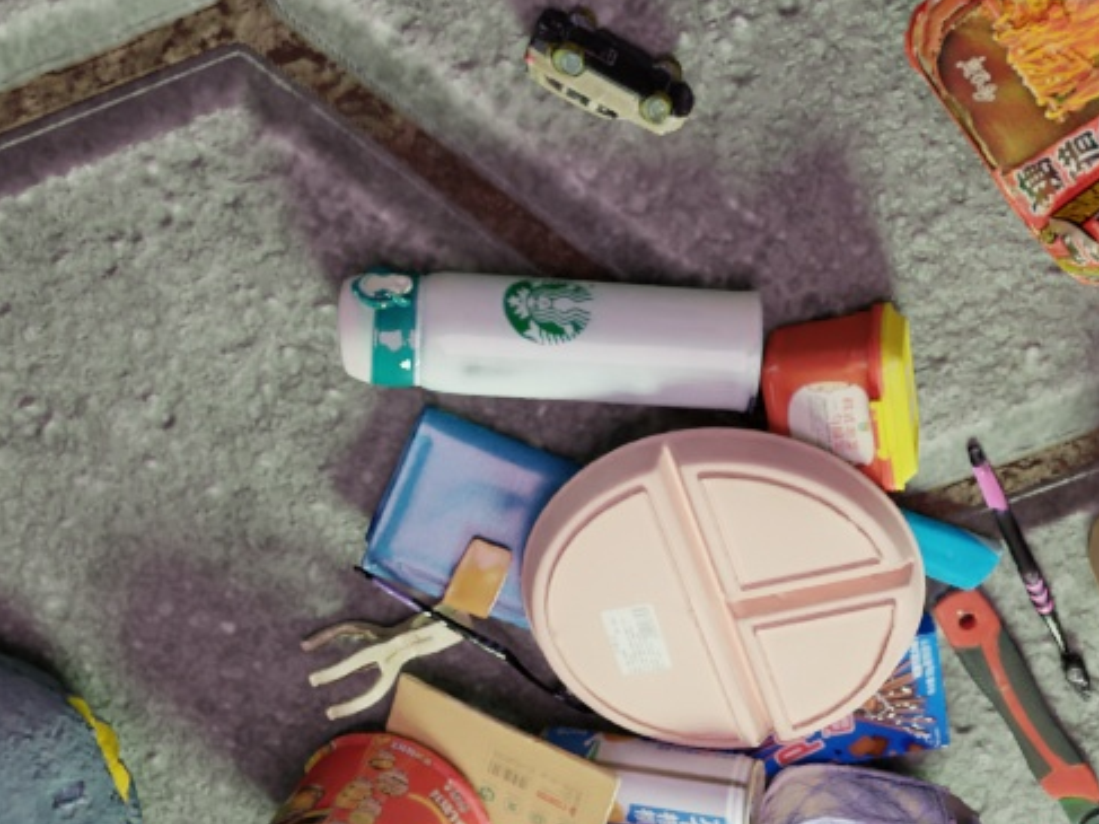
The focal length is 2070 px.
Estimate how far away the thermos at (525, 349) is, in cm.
111.5
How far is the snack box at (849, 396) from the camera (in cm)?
114.1
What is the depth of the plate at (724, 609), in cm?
116.9
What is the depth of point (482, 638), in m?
1.205
